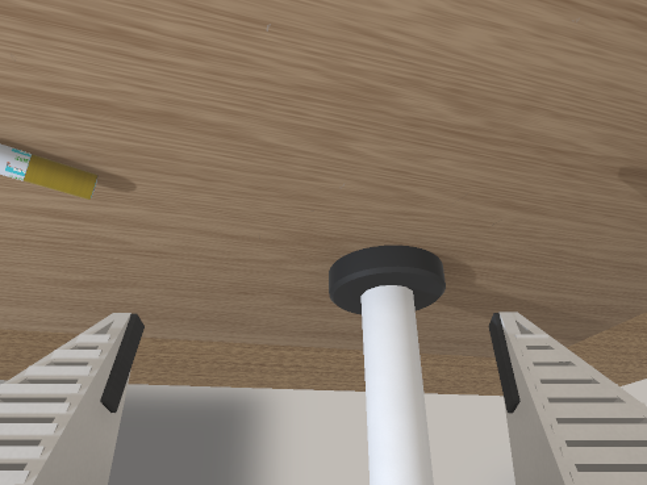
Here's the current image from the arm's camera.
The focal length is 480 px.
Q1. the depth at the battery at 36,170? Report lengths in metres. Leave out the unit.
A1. 0.25

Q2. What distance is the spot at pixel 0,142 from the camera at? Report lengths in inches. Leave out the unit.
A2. 10

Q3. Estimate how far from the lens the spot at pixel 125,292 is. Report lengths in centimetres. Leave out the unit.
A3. 40

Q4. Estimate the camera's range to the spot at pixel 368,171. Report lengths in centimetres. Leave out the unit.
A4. 27

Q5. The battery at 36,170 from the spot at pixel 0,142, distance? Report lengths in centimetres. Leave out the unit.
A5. 2

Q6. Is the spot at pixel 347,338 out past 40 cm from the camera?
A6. Yes.

